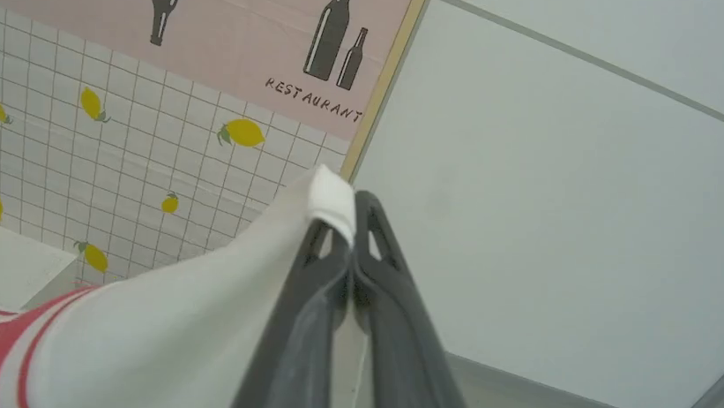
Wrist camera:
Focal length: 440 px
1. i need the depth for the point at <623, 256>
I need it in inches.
42.0
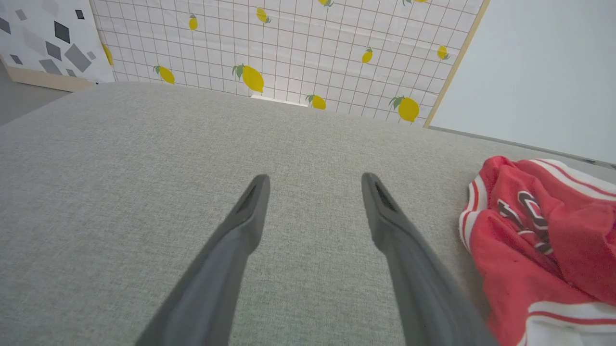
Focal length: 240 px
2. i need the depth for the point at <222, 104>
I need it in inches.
13.8
